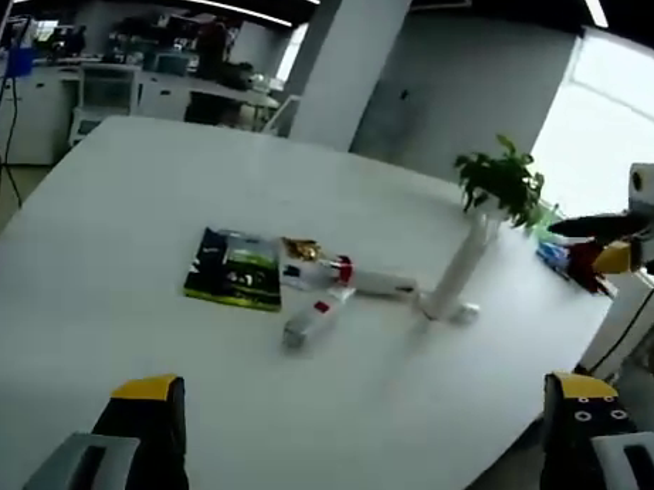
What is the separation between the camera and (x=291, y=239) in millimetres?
490

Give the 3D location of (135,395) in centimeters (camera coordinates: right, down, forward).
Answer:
(-6.4, 4.8, 7.4)

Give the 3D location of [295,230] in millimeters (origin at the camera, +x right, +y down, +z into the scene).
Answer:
(-55, -25, 524)

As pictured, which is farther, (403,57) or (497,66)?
(403,57)

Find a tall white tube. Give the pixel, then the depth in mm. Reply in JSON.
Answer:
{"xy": [451, 271], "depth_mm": 333}

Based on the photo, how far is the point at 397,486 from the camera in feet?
0.611

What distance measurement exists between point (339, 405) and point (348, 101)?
3.080 meters

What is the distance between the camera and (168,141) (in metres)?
0.723

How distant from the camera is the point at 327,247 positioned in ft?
1.659

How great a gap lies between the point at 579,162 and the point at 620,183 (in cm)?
41.0

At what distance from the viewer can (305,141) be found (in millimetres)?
2958

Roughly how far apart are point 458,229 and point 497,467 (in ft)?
2.481

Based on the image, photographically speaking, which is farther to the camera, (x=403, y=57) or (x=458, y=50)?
(x=403, y=57)

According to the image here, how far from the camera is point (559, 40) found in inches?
63.83

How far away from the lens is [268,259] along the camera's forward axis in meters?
0.417

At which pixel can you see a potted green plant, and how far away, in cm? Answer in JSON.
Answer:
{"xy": [501, 179], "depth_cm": 92.4}

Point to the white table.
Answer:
[104,328]

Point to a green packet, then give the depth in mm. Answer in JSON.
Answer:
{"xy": [234, 270], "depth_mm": 372}

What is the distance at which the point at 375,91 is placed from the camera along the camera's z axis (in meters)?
3.638

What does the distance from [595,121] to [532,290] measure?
214.8cm

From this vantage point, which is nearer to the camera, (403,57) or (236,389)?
(236,389)

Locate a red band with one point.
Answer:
[342, 277]
